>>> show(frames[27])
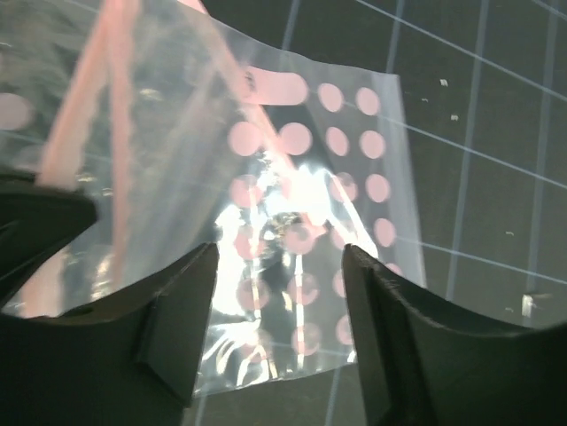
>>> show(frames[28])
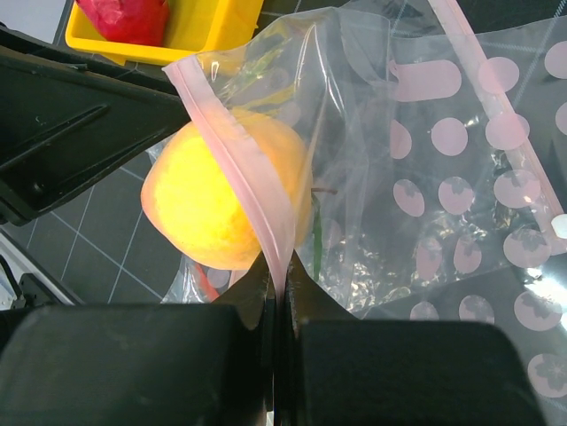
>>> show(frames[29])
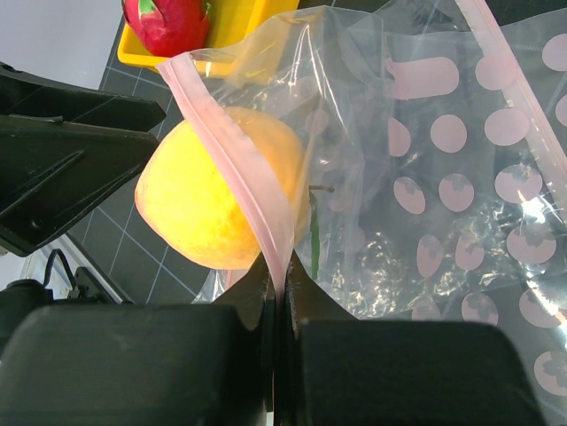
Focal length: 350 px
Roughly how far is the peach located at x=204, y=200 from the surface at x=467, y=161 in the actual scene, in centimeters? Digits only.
21.2
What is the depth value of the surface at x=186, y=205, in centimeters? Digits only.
13.4
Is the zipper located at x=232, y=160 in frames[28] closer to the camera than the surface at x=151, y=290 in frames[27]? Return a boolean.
false
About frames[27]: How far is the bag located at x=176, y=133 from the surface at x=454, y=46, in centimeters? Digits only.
30.3
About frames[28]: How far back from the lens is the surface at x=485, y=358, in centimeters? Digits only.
3.2
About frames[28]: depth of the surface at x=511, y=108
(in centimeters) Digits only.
24.4
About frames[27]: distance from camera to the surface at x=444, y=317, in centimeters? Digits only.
7.9
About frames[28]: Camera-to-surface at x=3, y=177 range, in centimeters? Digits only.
13.2
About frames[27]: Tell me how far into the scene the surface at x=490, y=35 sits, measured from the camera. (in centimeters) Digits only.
38.3
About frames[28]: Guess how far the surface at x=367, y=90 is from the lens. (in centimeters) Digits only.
29.3
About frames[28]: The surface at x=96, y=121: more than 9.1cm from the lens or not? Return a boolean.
true
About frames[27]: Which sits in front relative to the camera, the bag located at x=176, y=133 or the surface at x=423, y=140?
bag located at x=176, y=133
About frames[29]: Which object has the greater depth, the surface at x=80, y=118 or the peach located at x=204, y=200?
surface at x=80, y=118
